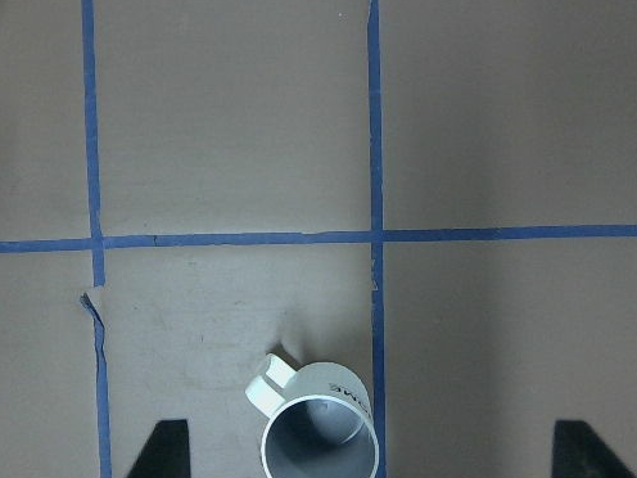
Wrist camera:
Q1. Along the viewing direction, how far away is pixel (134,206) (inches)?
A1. 20.2

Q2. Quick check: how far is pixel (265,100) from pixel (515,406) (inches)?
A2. 13.3

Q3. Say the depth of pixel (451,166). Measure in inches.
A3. 19.6

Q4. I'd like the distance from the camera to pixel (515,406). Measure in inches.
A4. 20.2

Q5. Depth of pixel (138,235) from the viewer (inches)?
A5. 20.3

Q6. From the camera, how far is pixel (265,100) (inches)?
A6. 19.7

